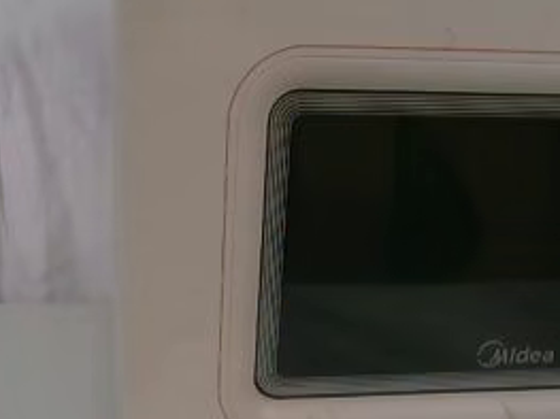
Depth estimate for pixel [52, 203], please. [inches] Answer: About 26.2 in.
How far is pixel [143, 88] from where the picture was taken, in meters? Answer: It's about 0.290 m away.
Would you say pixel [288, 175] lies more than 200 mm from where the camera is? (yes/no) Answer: Yes.
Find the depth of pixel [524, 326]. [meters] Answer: Close to 0.361 m.
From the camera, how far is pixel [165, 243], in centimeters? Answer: Its depth is about 30.9 cm.
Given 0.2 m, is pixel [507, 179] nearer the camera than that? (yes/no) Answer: No.
